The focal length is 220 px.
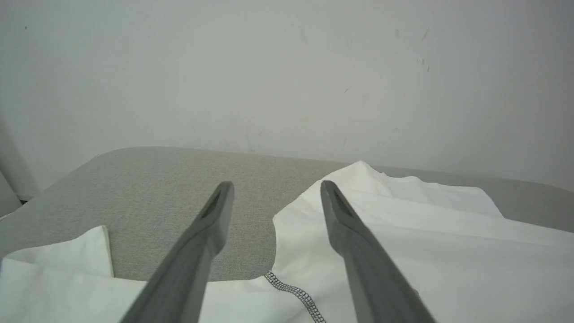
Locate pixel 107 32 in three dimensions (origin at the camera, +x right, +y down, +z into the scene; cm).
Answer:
(-40.5, -28.3, 49.2)

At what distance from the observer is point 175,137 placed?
622mm

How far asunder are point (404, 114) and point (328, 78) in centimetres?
22.3

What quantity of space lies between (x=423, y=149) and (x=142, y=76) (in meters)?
0.766

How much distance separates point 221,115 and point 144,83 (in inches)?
7.98

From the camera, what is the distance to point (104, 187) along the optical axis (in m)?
0.326

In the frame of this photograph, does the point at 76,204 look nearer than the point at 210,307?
No

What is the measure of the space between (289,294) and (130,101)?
61.4cm

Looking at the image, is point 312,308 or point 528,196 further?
point 528,196

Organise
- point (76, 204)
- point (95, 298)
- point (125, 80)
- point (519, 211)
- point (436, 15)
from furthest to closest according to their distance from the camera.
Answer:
point (125, 80) > point (436, 15) > point (519, 211) > point (76, 204) > point (95, 298)

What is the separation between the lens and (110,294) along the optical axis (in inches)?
7.26

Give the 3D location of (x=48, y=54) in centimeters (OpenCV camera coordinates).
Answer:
(-58.2, -24.9, 51.5)

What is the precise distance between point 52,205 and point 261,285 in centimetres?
31.0

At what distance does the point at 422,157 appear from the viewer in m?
0.631

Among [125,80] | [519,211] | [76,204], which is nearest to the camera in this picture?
[76,204]

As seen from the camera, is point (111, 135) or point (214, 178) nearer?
point (214, 178)

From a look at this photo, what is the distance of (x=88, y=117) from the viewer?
0.597 metres

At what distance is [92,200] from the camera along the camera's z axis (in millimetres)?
296

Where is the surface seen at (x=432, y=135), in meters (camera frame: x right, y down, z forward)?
(0.402, -0.056, 0.597)

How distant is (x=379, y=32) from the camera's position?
1.584ft

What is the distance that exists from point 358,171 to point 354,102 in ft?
0.901

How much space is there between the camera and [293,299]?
191 mm

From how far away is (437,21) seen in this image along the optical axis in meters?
0.469
